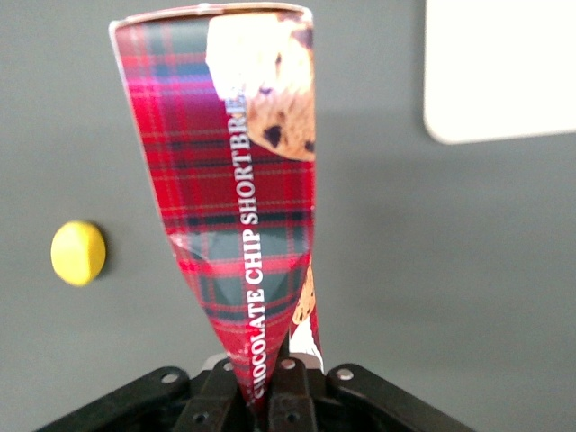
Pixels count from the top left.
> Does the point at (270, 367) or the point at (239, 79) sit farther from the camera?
For the point at (270, 367) versus the point at (239, 79), the deeper object is the point at (270, 367).
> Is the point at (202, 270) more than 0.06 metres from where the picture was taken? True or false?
True.
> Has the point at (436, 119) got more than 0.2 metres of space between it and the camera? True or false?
True.
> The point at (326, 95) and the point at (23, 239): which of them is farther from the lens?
Of the point at (326, 95) and the point at (23, 239), the more remote from the camera is the point at (23, 239).
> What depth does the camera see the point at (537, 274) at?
The point at (537, 274) is at a depth of 0.417 metres.
